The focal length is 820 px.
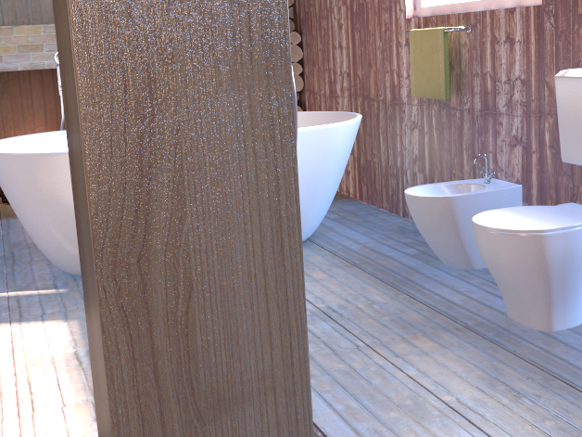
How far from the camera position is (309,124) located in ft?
16.0

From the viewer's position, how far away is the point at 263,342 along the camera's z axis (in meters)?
1.05

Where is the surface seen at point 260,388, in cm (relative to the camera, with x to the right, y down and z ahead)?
(-4, 21, 106)

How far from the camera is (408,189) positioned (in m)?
3.78

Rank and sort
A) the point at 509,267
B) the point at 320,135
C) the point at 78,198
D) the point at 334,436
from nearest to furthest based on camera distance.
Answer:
the point at 78,198
the point at 334,436
the point at 509,267
the point at 320,135

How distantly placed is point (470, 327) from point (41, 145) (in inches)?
105

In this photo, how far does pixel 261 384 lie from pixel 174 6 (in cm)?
48

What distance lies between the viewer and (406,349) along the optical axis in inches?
113

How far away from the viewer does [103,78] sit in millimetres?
923

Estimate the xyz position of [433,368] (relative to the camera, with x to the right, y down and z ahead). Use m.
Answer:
(0.46, 0.49, 2.69)

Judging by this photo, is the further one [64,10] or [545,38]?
[545,38]

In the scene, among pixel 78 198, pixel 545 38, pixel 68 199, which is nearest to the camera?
pixel 78 198

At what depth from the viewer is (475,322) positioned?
10.1ft

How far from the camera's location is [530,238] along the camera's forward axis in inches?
110

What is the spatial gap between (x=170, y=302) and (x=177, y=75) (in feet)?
0.89

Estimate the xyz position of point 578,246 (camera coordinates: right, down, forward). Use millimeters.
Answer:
(1002, 97, 2848)

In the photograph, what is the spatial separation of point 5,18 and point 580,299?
182 inches

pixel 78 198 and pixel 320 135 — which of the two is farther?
pixel 320 135

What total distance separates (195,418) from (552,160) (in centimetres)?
279

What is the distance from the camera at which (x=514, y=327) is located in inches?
118

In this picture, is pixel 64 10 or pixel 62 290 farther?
pixel 62 290

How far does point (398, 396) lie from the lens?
2.50 meters

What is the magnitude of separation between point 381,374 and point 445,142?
197 centimetres
